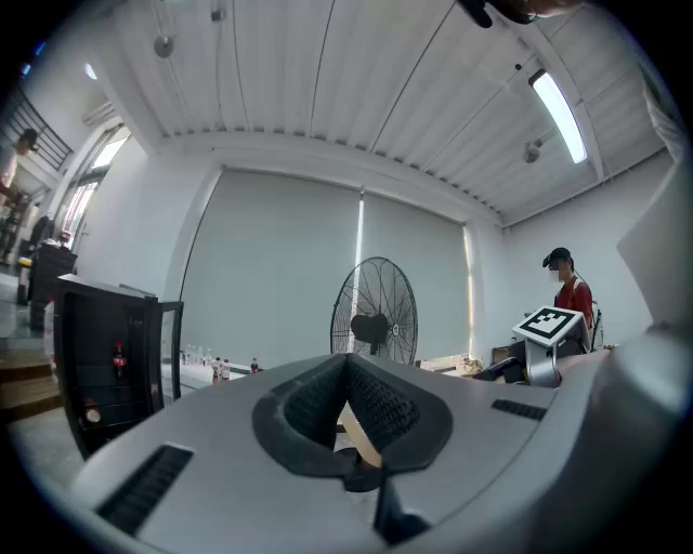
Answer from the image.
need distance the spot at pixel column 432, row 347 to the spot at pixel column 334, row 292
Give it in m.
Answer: around 1.52 m
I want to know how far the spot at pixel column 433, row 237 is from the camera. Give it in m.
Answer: around 2.30 m
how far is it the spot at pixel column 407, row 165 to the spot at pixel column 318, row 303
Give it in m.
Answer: around 2.23 m
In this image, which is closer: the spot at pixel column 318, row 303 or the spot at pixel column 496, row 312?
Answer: the spot at pixel column 318, row 303
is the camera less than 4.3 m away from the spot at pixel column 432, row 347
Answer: yes
